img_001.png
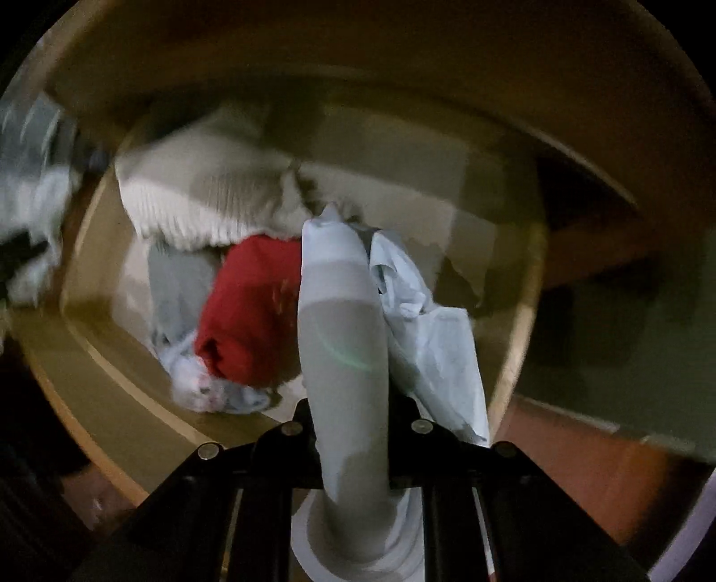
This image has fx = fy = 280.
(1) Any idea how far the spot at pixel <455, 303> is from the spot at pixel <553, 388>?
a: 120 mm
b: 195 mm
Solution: b
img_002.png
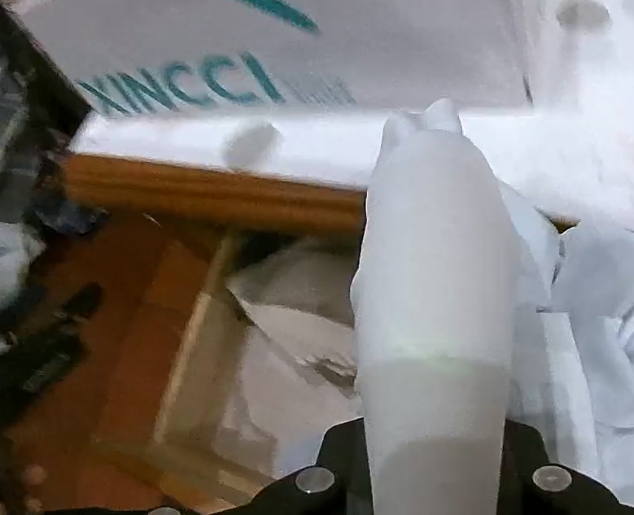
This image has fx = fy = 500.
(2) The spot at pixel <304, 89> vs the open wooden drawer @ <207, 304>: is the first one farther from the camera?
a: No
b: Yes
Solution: a
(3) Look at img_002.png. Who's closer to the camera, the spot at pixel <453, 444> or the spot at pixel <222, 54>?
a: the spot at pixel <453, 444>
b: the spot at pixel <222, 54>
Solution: a
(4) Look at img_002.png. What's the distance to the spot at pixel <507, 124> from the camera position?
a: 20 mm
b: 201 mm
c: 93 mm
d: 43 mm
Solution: b
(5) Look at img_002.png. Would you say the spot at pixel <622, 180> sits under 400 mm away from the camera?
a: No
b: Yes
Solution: b
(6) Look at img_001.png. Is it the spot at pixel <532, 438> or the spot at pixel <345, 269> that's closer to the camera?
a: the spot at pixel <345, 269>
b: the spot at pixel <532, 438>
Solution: a
